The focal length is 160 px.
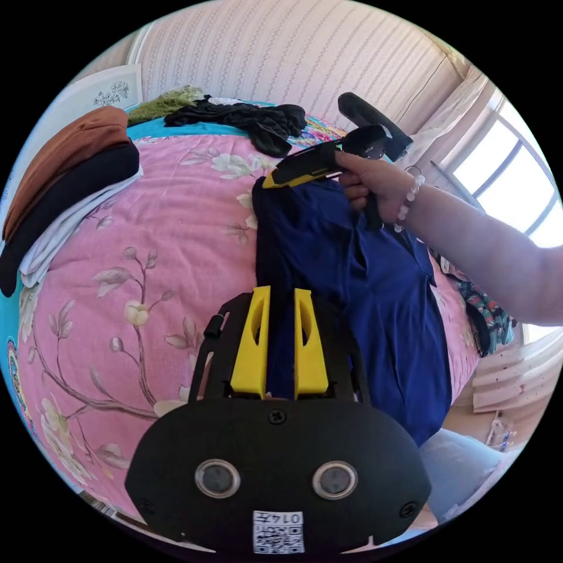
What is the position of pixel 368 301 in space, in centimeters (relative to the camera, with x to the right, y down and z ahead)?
(13.7, 2.2, 24.6)

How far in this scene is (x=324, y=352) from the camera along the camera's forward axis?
7.5 centimetres

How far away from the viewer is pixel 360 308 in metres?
0.235

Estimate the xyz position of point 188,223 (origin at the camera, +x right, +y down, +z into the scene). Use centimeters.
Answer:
(-13.2, -9.0, 19.7)

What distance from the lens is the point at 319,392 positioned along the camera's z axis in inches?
2.38

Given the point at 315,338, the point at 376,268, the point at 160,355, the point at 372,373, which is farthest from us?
the point at 376,268

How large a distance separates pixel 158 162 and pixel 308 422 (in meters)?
0.464

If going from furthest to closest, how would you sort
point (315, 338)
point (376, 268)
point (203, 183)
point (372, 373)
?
point (376, 268), point (203, 183), point (372, 373), point (315, 338)

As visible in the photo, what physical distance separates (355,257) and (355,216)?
122 mm

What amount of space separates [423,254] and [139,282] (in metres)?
0.645

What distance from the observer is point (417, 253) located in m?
0.371

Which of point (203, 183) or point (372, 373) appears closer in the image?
point (372, 373)

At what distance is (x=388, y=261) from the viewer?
31.6 cm

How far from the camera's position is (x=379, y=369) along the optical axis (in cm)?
19.8

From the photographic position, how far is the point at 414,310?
277mm

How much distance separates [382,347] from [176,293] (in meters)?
0.285

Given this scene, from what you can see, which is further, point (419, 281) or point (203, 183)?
point (419, 281)

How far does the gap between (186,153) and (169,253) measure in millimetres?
297

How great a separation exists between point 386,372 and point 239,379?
235 mm

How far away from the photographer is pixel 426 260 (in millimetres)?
388

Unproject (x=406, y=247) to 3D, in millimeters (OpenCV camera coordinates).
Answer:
(328, -109, 359)

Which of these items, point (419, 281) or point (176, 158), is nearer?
point (176, 158)

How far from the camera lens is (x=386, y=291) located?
27.2 cm
